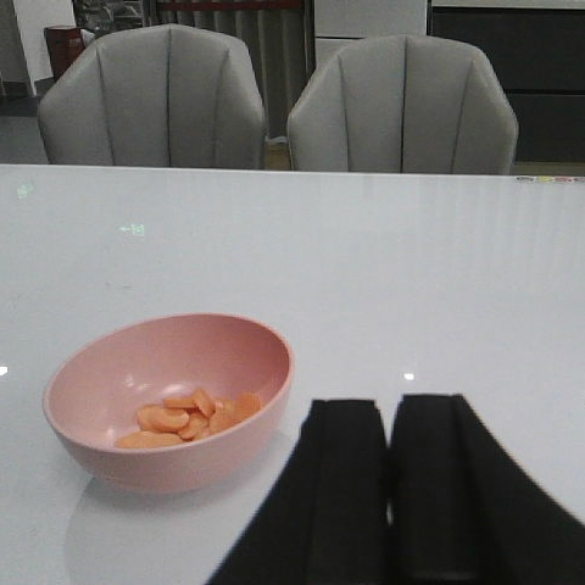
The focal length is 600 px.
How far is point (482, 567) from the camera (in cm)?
8.0
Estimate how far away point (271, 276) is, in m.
0.590
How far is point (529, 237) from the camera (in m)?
0.690
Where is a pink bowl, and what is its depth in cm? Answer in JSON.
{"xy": [151, 360], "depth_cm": 39.3}
